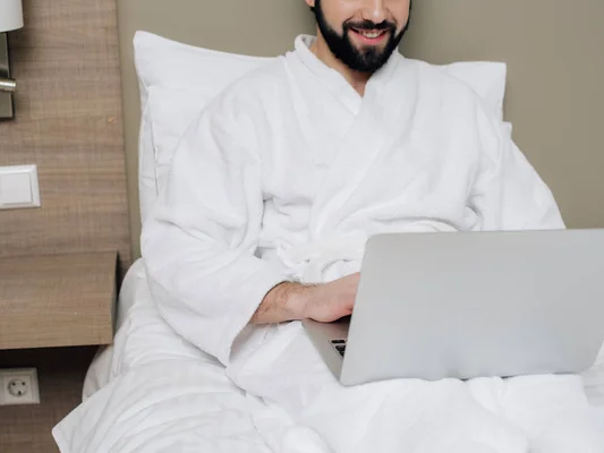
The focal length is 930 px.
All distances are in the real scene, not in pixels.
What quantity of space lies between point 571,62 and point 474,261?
3.54 feet

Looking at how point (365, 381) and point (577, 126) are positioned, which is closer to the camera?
point (365, 381)

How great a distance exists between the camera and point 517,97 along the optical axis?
6.64ft

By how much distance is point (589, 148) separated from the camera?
6.83ft

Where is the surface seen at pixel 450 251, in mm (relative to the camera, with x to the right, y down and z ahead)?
(174, 30, 1089)

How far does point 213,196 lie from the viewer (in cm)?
158

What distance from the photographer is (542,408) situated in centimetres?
122

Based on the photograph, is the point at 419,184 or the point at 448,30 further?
the point at 448,30

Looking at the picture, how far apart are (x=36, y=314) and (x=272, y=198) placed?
1.51 ft

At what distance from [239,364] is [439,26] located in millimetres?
930

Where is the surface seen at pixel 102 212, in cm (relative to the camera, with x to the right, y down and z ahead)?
(-41, -3, 191)

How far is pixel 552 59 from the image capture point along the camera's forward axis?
2.01 metres

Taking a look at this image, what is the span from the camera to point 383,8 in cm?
169

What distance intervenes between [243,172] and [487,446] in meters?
0.70

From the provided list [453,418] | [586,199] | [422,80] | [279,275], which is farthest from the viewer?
[586,199]

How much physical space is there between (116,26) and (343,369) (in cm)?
97

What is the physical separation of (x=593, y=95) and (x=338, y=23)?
69 centimetres

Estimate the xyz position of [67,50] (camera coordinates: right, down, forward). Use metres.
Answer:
(-0.46, -0.35, 1.82)

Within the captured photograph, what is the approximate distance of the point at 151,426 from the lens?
1283 mm

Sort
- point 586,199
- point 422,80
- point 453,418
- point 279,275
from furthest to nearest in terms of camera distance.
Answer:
point 586,199
point 422,80
point 279,275
point 453,418

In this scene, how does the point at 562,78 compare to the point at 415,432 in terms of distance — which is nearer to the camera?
the point at 415,432

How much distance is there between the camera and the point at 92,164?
1.88 meters

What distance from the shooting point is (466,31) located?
6.47ft
